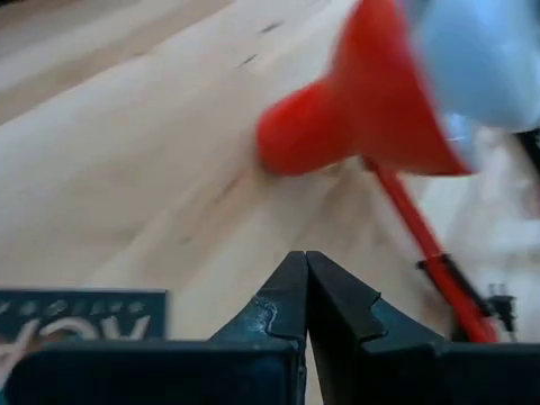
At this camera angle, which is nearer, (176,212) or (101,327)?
(101,327)

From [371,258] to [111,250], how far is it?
215mm

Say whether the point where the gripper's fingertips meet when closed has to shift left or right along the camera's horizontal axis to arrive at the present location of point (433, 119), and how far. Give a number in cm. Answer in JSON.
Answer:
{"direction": "right", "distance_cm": 6.2}

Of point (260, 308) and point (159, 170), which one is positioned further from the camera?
point (159, 170)

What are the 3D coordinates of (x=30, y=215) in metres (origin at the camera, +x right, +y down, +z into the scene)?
(-0.121, 0.007, 0.184)

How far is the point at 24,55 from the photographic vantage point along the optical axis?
7.94 inches

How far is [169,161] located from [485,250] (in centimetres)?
40.0

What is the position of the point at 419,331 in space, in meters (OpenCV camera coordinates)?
(0.025, 0.022, 0.061)

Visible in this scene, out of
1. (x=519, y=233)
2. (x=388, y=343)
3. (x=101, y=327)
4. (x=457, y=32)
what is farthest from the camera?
(x=519, y=233)

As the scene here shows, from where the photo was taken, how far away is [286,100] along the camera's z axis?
9.99 inches

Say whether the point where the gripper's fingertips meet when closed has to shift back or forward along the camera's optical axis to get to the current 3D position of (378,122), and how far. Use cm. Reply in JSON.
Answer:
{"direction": "forward", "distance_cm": 7.2}

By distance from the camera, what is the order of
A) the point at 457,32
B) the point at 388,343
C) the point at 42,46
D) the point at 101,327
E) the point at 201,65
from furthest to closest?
the point at 201,65
the point at 42,46
the point at 101,327
the point at 457,32
the point at 388,343

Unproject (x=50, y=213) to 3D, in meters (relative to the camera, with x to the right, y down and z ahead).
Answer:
(-0.114, 0.006, 0.190)

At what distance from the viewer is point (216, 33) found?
0.28 meters

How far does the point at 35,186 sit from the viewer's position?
0.19 metres

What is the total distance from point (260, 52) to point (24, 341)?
0.26 metres

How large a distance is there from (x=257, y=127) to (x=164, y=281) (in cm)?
13.3

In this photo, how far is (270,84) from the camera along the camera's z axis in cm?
30.4

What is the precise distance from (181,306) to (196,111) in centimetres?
13.1

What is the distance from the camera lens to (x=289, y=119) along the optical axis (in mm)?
242

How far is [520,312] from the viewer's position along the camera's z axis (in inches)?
17.91

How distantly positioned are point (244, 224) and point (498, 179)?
43.6 cm

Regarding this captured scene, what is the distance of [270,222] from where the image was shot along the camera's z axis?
26.9cm

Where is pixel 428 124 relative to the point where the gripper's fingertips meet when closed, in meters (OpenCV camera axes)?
(0.061, -0.056, 0.057)

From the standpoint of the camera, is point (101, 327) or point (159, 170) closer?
point (101, 327)

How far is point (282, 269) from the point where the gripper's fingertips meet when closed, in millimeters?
21

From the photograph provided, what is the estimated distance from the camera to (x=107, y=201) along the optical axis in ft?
0.68
